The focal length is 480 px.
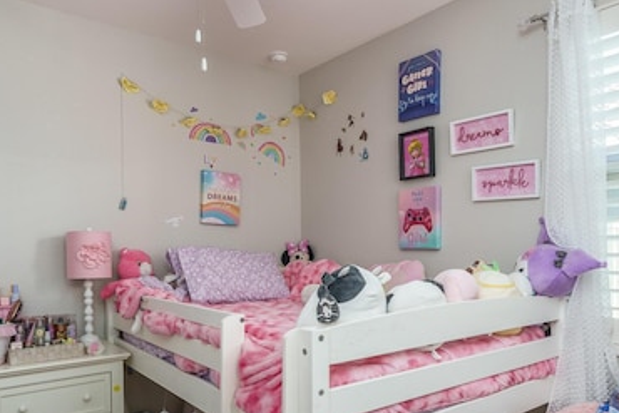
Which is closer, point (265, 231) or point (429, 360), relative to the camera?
point (429, 360)

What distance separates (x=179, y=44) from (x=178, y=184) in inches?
34.2

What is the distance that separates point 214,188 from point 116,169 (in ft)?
1.98

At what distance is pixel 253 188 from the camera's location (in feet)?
10.8

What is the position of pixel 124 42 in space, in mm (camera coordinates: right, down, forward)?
(-1063, -932, 2844)

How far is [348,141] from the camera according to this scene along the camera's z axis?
10.2 feet

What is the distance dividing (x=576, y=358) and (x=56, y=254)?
2.51 meters

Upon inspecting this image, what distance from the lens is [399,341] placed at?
1324mm

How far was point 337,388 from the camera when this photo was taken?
1171 mm

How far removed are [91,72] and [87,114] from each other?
9.2 inches

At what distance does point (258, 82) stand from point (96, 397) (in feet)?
7.28

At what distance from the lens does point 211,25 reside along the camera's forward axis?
2.79 metres

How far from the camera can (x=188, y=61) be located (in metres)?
3.07

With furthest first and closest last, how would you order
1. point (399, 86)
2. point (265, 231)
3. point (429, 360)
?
point (265, 231), point (399, 86), point (429, 360)

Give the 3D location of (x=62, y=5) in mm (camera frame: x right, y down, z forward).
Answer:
(-1284, -1034, 2592)

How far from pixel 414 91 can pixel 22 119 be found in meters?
2.06

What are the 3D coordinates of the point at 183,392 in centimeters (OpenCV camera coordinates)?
(-48, 71, 175)

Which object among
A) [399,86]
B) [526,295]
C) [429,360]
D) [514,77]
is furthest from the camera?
[399,86]

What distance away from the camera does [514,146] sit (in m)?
2.23

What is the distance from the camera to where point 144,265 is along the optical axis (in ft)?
8.40

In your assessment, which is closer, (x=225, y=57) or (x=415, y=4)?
(x=415, y=4)

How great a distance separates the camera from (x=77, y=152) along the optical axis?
2.64 metres

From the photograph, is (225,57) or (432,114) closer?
(432,114)
